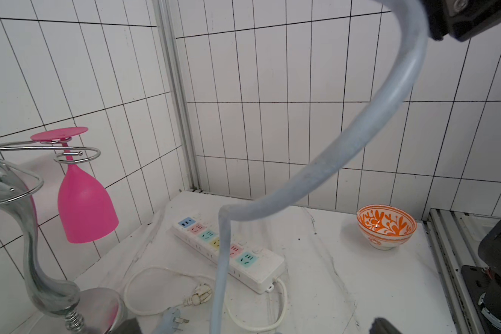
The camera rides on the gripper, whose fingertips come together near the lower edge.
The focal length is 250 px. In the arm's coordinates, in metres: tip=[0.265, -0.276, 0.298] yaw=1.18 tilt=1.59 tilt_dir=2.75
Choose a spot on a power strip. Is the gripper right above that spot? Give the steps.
Power strip: at (256, 266)
Going straight down, the gripper lands: below the picture
Error right in the picture ≈ -0.006 m
Error up in the picture ≈ 0.309 m
Picture right, in the arm's axes = (cos(yaw), sin(yaw)) = (cos(1.18), sin(1.18)) = (0.381, 0.925)
Picture up, in the arm's axes = (-sin(yaw), cos(yaw)) = (-0.925, 0.381)
Move = error right · picture right + error up · picture up = -0.006 · (0.381, 0.925) + 0.309 · (-0.925, 0.381) = (-0.288, 0.112) m
New position = tip + move = (0.265, -0.276) + (-0.288, 0.112) = (-0.023, -0.164) m
Distance to move = √((-0.288)² + 0.112²) = 0.309 m
Lined up (within 0.02 m)? 0.309 ≥ 0.02, so no
